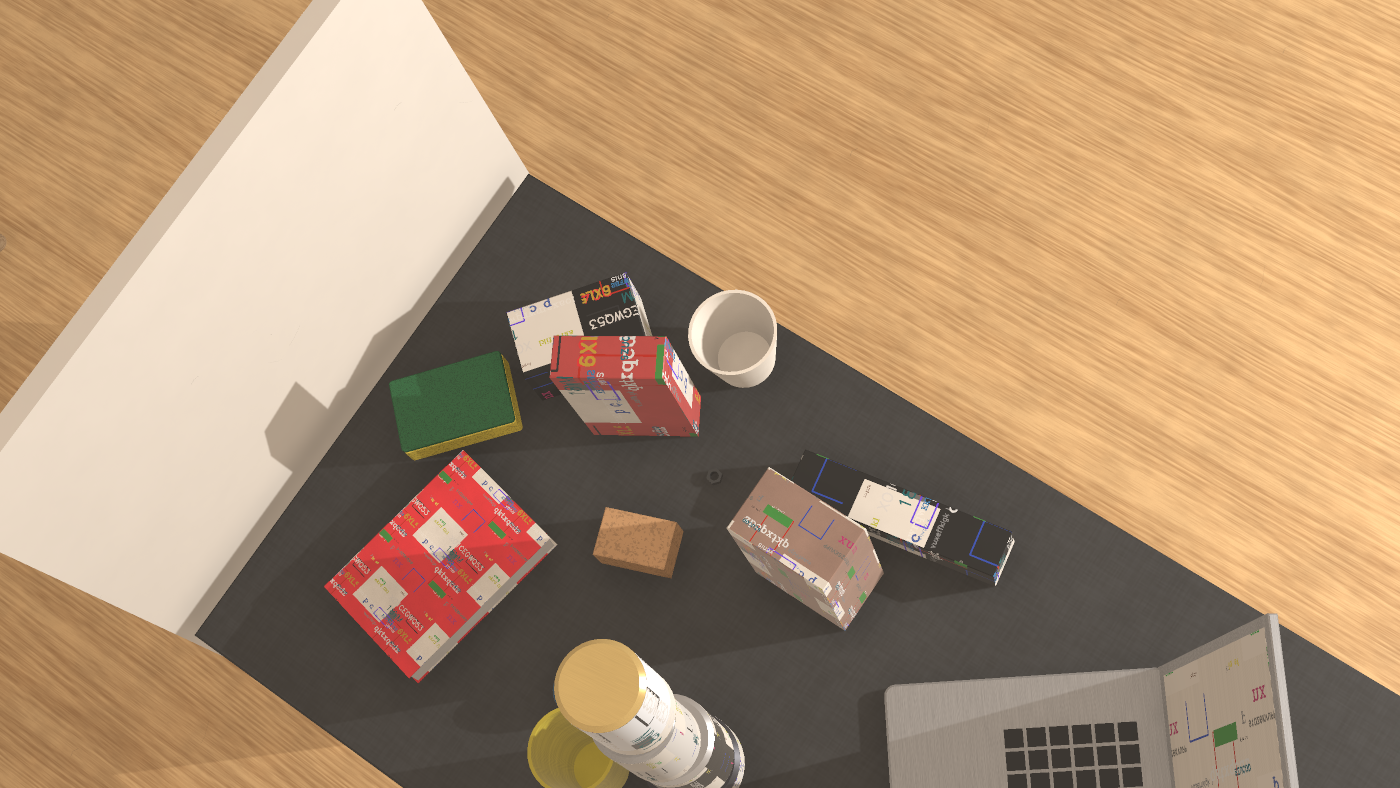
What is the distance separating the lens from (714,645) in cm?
184.5

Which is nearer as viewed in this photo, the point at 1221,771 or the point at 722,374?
the point at 1221,771

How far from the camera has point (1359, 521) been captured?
2.46 meters

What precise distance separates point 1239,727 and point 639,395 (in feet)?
1.85

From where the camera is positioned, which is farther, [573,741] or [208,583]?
[208,583]

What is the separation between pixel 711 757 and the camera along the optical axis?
1678mm

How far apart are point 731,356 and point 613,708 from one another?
21.43 inches

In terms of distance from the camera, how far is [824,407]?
1894 mm

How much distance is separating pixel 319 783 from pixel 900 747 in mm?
1048

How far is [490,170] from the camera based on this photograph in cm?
199.3

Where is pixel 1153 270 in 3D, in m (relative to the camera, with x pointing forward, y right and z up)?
(2.601, 0.566, 0.154)

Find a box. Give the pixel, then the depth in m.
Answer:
(626, 385), 1.767 m

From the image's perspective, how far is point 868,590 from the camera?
182.1 cm

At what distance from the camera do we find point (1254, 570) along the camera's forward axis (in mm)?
2469

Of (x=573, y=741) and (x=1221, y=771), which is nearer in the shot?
(x=1221, y=771)

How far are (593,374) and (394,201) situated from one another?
0.27m

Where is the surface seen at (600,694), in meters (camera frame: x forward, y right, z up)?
(1.450, -0.069, -0.209)

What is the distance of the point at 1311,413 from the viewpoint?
251.3 cm
